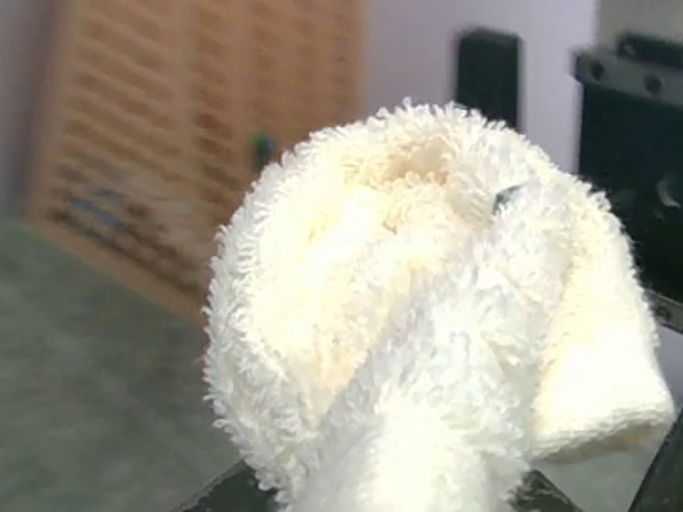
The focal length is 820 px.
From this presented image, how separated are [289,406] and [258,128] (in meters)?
0.65

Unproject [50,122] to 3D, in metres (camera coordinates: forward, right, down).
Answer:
(0.691, -0.229, -0.105)

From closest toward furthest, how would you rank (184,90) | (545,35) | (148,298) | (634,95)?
1. (634,95)
2. (184,90)
3. (148,298)
4. (545,35)

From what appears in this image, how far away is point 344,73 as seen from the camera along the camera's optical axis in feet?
2.94

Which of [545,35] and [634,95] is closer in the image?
[634,95]

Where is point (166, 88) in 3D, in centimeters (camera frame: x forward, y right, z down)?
(63.5, -12.7, -12.4)

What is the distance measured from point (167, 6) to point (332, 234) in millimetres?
544

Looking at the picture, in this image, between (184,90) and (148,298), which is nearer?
(184,90)

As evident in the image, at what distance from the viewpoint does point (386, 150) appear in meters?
0.12

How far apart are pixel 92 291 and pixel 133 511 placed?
0.731ft

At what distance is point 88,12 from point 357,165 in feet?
1.90

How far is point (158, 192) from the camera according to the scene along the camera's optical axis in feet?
2.21

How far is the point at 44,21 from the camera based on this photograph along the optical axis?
0.70 metres

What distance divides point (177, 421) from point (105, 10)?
0.998ft

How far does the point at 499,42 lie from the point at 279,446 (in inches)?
7.66

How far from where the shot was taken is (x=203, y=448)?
587 millimetres

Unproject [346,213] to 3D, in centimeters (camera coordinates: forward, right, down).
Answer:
(10.9, 0.1, -0.5)

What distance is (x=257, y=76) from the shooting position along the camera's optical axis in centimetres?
72.3

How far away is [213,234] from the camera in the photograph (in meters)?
0.67

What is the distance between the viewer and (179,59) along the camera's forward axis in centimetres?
62.2

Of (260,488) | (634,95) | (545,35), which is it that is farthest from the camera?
(545,35)

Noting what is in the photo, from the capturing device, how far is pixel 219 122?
71.5 centimetres
